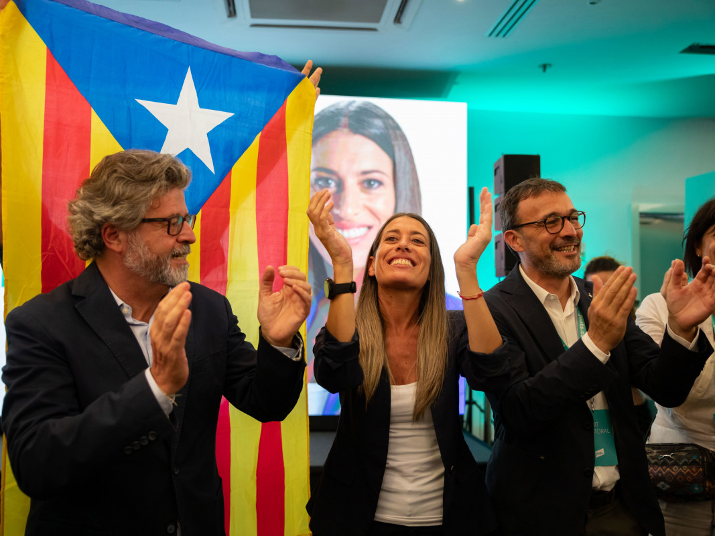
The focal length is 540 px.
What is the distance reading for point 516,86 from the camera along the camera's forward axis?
6.34 metres

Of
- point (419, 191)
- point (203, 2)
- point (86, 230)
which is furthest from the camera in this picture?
point (419, 191)

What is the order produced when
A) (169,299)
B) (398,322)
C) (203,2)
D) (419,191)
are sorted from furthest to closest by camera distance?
(419,191)
(203,2)
(398,322)
(169,299)

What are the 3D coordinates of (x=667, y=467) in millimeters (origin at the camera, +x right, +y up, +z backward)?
(1177, -759, -2073)

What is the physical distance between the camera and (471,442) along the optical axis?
4965 mm

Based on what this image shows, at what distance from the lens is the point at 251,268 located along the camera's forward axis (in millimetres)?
2065

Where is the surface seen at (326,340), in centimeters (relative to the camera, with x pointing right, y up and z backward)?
(-10, -23, -171)

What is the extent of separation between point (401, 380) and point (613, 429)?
2.47 ft

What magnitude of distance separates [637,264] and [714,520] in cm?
573

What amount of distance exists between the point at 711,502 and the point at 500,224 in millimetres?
1381

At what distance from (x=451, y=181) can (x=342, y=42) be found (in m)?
1.72

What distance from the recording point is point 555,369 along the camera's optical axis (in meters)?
1.71

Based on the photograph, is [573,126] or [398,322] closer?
[398,322]

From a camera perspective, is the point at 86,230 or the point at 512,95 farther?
the point at 512,95

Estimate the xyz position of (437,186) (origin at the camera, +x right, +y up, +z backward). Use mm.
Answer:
(797, 809, -5353)

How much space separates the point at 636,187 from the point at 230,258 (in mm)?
6936

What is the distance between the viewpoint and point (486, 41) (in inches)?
204

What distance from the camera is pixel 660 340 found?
2412 mm

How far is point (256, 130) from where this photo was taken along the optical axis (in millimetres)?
2105

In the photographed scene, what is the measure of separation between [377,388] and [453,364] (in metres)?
0.31

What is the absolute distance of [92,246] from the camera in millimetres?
1536

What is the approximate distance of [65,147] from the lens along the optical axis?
1.73 metres

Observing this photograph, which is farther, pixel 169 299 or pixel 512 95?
pixel 512 95
